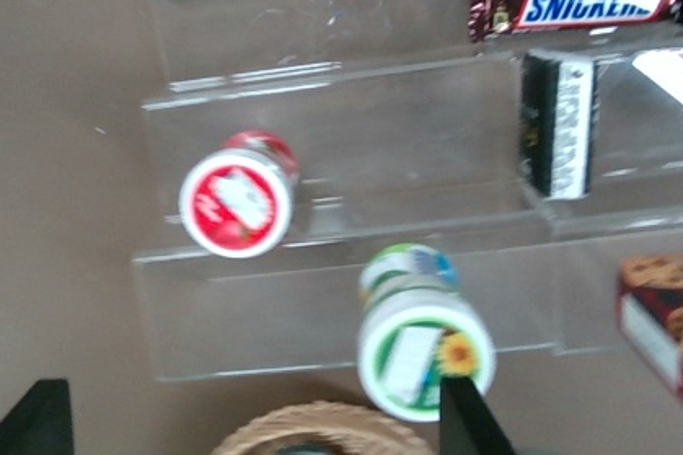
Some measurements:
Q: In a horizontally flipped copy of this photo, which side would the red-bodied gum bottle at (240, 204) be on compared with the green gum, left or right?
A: right
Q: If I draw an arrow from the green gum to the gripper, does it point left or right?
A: left
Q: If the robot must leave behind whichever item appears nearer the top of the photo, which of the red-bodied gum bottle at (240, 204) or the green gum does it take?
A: the green gum
